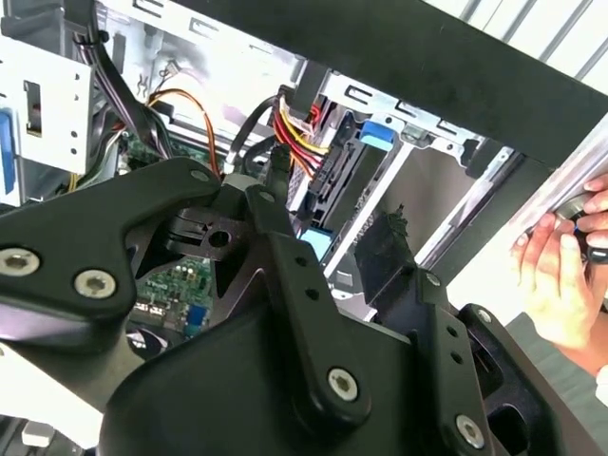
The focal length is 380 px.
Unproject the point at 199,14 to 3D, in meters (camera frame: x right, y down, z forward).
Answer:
(-0.040, -0.082, 0.144)

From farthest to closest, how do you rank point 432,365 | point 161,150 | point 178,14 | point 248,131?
point 248,131, point 161,150, point 178,14, point 432,365

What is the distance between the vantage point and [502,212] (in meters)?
0.196

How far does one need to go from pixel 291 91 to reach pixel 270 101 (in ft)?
0.314

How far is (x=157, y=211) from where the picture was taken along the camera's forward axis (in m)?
0.085

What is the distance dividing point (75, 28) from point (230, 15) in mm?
63

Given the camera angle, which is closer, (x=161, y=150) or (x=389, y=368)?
(x=389, y=368)

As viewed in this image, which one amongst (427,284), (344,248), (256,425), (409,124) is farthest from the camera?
(344,248)

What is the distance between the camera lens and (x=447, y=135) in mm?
176

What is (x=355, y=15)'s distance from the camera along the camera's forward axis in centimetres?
14.2

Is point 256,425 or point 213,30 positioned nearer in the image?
point 256,425

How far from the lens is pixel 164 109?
34.0cm

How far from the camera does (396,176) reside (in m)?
0.347

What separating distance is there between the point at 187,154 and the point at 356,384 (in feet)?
1.062

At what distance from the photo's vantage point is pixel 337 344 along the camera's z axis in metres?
0.070

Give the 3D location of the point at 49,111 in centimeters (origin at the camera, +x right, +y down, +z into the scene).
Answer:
(-12.1, -5.5, 17.8)

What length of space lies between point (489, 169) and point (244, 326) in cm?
16.4

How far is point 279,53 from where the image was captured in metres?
0.154

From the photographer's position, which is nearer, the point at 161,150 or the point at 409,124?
the point at 409,124

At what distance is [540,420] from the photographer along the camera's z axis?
8.4 centimetres

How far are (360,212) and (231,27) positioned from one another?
120 millimetres

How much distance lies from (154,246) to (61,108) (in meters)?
0.128

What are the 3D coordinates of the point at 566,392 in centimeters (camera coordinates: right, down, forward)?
(157.5, 99.4, 221.9)
